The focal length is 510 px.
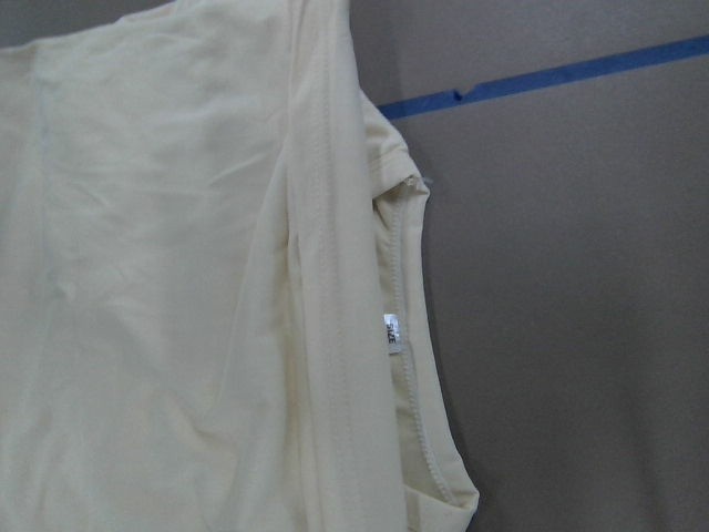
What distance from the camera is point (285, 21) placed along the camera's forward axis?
307mm

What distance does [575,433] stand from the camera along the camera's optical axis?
241 mm

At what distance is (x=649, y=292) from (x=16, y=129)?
1.325 feet

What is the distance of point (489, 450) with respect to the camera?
0.814 feet

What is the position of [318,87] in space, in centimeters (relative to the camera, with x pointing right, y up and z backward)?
(-2.0, 9.7, -27.9)

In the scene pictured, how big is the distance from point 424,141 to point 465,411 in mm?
145

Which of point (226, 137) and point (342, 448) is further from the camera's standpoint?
point (226, 137)

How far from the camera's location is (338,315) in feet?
0.869

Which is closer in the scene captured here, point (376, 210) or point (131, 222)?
point (376, 210)

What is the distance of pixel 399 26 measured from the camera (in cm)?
29.7

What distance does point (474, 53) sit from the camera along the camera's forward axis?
0.283m

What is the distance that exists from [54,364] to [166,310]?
77 mm

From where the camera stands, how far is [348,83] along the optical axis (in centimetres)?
27.4

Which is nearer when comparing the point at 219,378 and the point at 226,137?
the point at 219,378

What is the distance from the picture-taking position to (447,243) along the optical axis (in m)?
0.270

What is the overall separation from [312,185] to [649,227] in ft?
0.561

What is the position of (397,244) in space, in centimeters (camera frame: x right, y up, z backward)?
(2.2, 1.1, -27.4)

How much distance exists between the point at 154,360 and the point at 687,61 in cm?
32.5

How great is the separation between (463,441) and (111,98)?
29.6 cm

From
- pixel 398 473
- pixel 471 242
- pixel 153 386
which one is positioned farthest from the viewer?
pixel 153 386

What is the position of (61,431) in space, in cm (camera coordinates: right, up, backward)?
(-17.1, -9.8, -29.8)

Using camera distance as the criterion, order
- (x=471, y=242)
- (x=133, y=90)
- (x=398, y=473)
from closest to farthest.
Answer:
1. (x=398, y=473)
2. (x=471, y=242)
3. (x=133, y=90)

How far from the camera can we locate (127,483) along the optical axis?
11.13 inches
